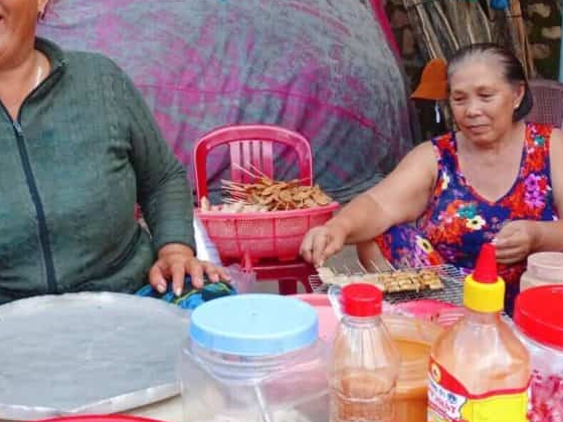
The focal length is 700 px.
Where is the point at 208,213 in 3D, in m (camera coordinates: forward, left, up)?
(2.69, 0.28, -0.01)

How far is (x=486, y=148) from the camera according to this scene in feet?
8.28

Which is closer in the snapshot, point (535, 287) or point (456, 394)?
point (456, 394)

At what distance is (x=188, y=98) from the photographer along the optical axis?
494 cm

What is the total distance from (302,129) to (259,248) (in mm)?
2417

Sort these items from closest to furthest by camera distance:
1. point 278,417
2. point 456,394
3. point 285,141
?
point 456,394
point 278,417
point 285,141

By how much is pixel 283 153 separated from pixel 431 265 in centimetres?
265

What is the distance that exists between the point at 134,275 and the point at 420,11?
18.8 ft

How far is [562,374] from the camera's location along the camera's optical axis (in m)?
0.85

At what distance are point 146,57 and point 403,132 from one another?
210cm

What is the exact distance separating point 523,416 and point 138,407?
0.50 metres

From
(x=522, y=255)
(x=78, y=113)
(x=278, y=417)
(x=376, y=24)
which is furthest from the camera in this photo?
(x=376, y=24)

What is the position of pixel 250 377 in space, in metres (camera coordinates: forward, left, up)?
(0.89, 0.04, -0.21)

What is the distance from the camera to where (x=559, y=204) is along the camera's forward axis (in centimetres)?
248

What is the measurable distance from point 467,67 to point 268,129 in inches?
52.6

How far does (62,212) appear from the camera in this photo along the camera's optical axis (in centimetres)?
158

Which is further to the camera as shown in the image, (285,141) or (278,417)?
(285,141)

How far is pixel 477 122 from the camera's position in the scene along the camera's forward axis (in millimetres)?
2424

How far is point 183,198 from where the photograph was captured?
1.89 m

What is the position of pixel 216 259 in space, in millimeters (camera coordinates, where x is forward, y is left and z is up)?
(2230, 206, -152)

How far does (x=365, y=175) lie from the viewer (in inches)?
207

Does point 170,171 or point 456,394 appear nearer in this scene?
point 456,394

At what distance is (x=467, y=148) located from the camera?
257cm
